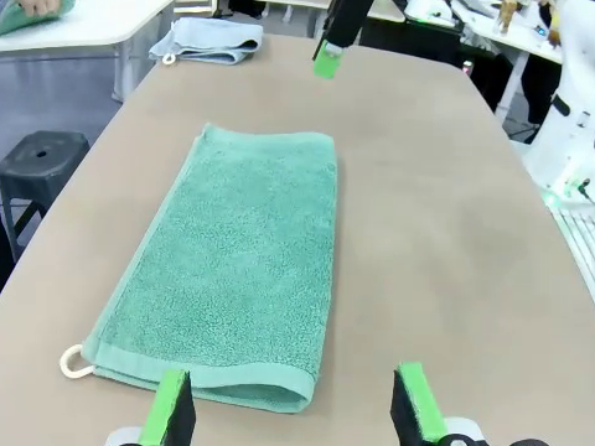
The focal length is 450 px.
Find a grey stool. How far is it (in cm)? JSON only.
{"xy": [39, 167], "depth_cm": 120.2}
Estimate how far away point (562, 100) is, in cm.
71.7
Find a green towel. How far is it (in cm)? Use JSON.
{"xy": [221, 297], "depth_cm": 37.2}
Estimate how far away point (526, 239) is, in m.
0.485
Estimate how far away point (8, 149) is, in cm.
196.1
